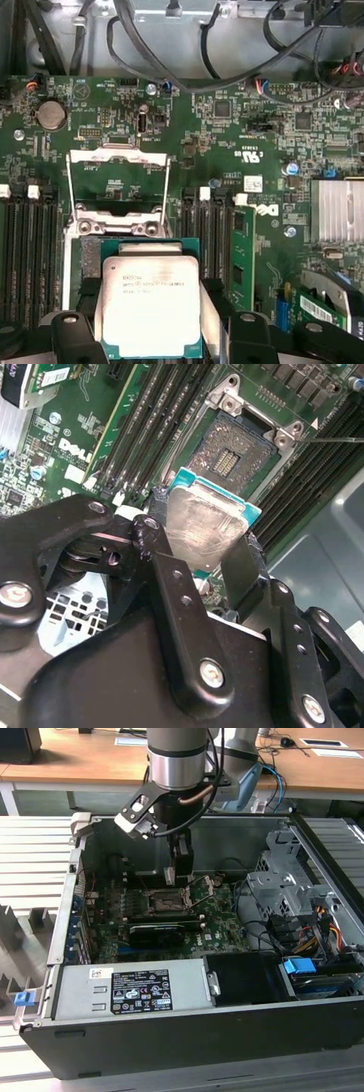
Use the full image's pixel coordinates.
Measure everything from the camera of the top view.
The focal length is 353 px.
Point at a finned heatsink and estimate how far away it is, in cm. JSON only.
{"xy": [345, 210], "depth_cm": 23.7}
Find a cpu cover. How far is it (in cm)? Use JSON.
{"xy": [116, 153], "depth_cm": 24.7}
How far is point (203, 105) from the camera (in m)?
0.254
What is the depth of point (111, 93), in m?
0.255
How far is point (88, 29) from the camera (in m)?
0.274
